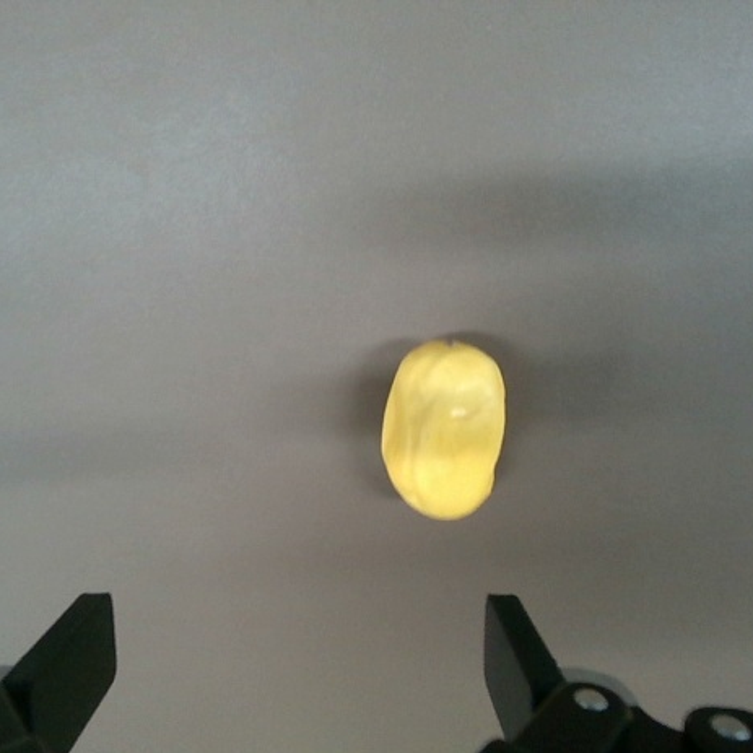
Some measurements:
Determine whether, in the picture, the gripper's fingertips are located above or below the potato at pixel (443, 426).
Below
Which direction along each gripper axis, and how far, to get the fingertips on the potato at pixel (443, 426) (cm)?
Right 5.7 cm, up 3.8 cm, forward 12.8 cm
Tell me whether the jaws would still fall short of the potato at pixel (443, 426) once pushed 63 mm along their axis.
Yes
